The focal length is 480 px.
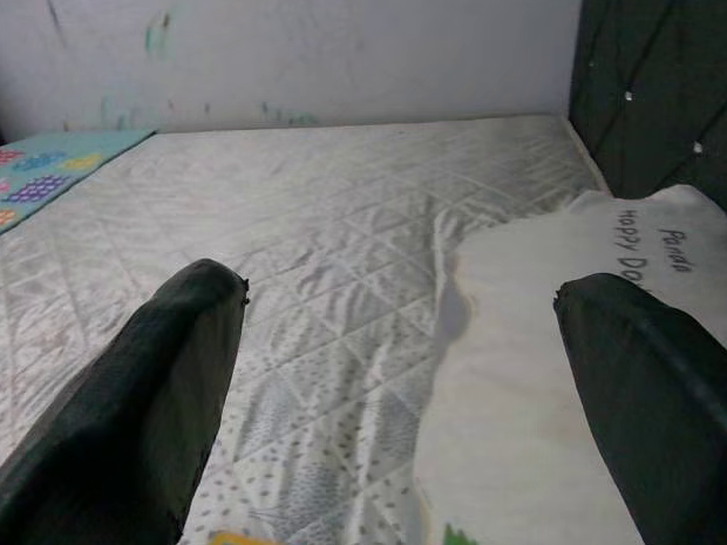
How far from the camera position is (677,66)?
0.63 m

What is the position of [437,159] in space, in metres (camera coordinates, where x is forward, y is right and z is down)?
(1.105, 0.171, -0.259)

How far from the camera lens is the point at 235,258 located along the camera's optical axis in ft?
2.78

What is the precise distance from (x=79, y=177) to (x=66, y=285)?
0.55m

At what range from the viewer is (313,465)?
0.50 meters

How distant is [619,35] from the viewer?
0.84 meters

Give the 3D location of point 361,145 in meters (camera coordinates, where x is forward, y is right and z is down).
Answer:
(1.228, -0.005, -0.324)

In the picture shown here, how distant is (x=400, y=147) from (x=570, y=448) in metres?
0.98

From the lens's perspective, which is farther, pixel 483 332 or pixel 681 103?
pixel 681 103

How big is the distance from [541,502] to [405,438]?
237 mm

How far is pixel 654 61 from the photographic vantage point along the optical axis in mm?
697

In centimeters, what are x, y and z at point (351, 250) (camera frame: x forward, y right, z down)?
(83.3, -2.2, -3.8)

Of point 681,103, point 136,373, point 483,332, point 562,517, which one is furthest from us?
point 681,103

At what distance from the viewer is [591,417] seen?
93 millimetres

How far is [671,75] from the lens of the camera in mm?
646

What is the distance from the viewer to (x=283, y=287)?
0.76 meters

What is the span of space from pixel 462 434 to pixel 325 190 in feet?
2.48

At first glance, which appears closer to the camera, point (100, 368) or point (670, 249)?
point (100, 368)

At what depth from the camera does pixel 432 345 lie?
631 millimetres

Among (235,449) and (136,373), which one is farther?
(235,449)

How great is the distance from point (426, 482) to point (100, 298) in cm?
64.9

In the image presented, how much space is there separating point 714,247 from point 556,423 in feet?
0.91

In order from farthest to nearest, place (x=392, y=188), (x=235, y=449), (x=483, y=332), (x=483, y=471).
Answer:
(x=392, y=188), (x=235, y=449), (x=483, y=332), (x=483, y=471)
